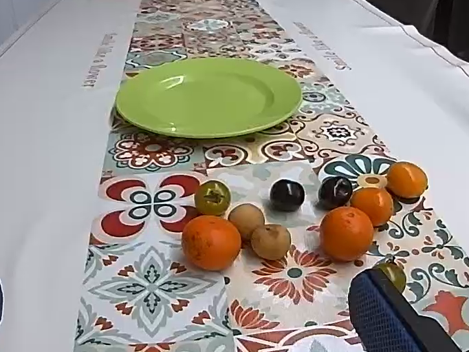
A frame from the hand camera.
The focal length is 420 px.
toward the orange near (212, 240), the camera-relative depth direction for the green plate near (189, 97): closer
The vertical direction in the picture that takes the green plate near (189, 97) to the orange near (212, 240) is down.
